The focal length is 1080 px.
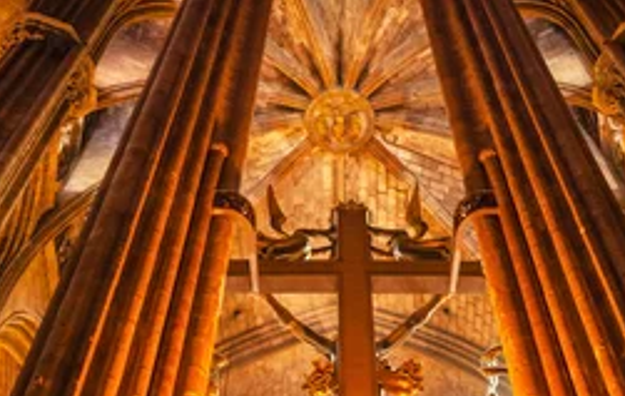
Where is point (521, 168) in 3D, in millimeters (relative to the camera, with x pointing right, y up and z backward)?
(1523, 218, -7804)

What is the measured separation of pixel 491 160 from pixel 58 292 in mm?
3494

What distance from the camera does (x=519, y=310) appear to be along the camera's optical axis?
6.79m

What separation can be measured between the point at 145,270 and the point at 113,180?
3.09 feet

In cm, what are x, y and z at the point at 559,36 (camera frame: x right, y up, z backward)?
(341, 224, -1476)

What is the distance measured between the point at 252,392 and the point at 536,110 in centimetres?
1009

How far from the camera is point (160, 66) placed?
865cm

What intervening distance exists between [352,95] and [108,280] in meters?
10.1

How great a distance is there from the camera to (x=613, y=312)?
20.6ft

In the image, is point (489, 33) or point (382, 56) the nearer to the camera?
point (489, 33)

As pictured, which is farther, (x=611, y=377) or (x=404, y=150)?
(x=404, y=150)

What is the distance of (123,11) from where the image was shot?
37.2 feet

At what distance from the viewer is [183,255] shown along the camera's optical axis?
696 cm

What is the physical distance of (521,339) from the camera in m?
6.56

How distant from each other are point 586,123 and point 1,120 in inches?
337

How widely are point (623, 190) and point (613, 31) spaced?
143 inches

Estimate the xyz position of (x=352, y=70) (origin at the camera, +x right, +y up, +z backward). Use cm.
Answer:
(61, 192, -1625)

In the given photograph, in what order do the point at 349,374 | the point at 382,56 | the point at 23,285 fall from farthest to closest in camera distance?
the point at 382,56 → the point at 23,285 → the point at 349,374

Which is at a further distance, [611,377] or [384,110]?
[384,110]

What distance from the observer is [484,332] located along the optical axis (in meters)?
16.9

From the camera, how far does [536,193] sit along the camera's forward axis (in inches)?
294

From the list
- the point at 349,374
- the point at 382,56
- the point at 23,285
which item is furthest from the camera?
the point at 382,56

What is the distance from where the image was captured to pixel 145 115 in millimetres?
7998
